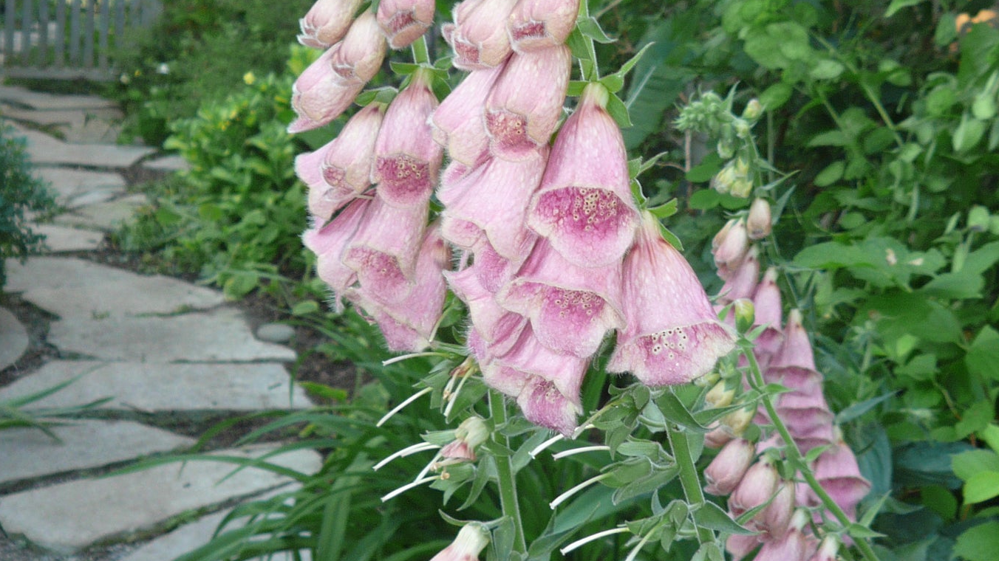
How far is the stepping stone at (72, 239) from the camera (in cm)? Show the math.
Endpoints: (40, 235), (104, 235)
True size ≈ 26.3 cm
Apparent size = 104 − 40 = 64 px
Focal length ≈ 1240 px
Depth = focal length × true size ÷ apparent size = 1240 × 26.3 ÷ 64 = 509.6 cm
